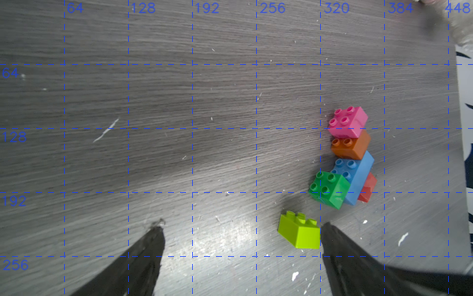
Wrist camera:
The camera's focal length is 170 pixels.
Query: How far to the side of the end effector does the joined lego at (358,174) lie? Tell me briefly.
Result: Just about 138 millimeters to the right.
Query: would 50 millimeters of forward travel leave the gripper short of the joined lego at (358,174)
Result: yes
